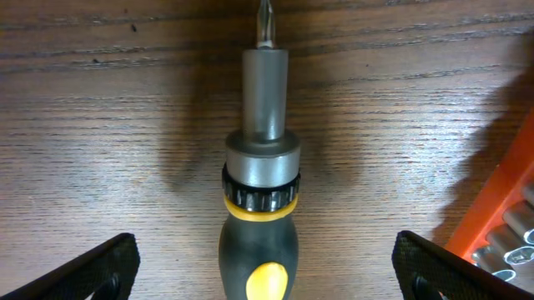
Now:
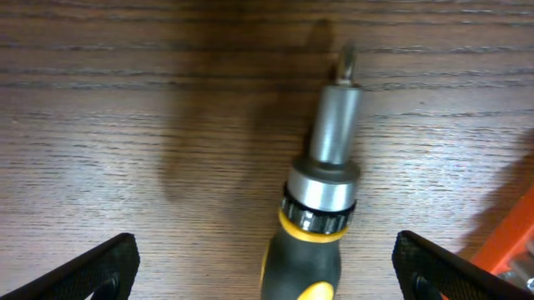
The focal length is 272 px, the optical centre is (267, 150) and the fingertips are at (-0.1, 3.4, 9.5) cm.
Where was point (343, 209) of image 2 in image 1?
[282, 184]
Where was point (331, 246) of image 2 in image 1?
[279, 224]
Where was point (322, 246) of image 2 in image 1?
[268, 224]
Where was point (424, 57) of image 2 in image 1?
[360, 12]
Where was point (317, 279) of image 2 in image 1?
[265, 260]
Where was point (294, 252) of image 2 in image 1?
[240, 233]
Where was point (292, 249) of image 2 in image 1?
[239, 231]
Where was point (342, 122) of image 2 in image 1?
[268, 91]
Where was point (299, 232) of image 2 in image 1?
[241, 213]
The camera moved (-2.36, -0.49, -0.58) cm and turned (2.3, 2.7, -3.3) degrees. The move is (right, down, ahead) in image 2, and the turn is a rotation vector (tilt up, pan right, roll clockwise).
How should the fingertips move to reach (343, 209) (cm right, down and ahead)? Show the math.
Match in image 1: (282, 184)
Lens distortion: small
With the camera's turn undone = (282, 184) rotated by (-2.3, -2.7, 3.3) degrees = (267, 196)
Parallax in x = 267 − 343 = -76 px
Pixels from centre = 267 − 267 = 0 px
Depth = (focal length × move right − pixels from centre × move ahead) ÷ parallax = (272 × (-2.36) − 0 × (-0.58)) ÷ (-76) = (-641.92 − 0) ÷ (-76) = -641.92 ÷ (-76) = 8.4 cm
Right of the camera = (x − centre x) × depth ÷ focal length = (343 − 267) × 8.4 ÷ 272 = 2.3 cm
Down from the camera = (y − centre y) × depth ÷ focal length = (209 − 150) × 8.4 ÷ 272 = 1.8 cm
Offset = (right, down, depth) − fingertips = (2.3, 1.8, 8.4) − (-0.1, 3.4, 9.5) = (2.4, -1.6, -1.1) cm
Between the fingers? no
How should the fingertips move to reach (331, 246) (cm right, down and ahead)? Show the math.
Match in image 1: (279, 224)
Lens distortion: small
With the camera's turn undone = (279, 224) rotated by (-2.3, -2.7, 3.3) degrees = (262, 236)
Parallax in x = 262 − 331 = -69 px
Pixels from centre = 262 − 267 = -5 px
Depth = (focal length × move right − pixels from centre × move ahead) ÷ parallax = (272 × (-2.36) − (-5) × (-0.58)) ÷ (-69) = (-641.92 − 2.9) ÷ (-69) = -644.82 ÷ (-69) = 9.3 cm
Right of the camera = (x − centre x) × depth ÷ focal length = (331 − 267) × 9.3 ÷ 272 = 2.2 cm
Down from the camera = (y − centre y) × depth ÷ focal length = (246 − 150) × 9.3 ÷ 272 = 3.3 cm
Offset = (right, down, depth) − fingertips = (2.2, 3.3, 9.3) − (-0.1, 3.4, 9.5) = (2.3, -0.1, -0.2) cm
Between the fingers? maybe
